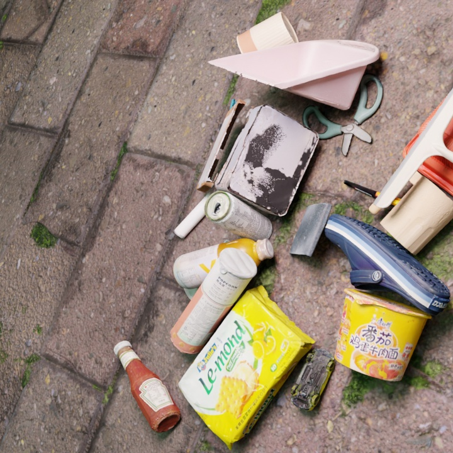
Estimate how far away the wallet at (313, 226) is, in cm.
101.8
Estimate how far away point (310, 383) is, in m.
0.945
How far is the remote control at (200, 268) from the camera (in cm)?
112.9
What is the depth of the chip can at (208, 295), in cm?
103.3
